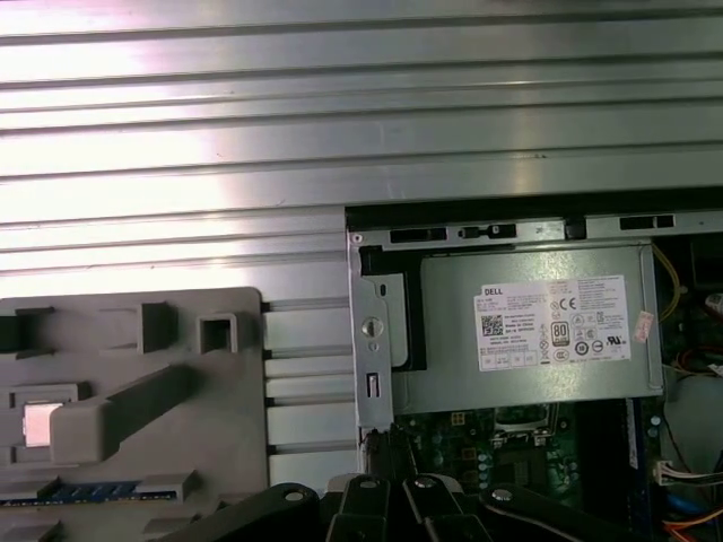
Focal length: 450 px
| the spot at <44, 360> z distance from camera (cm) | 36.3 |
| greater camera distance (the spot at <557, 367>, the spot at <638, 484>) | spot at <638, 484> |
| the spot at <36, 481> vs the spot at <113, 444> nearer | spot at <113, 444> |
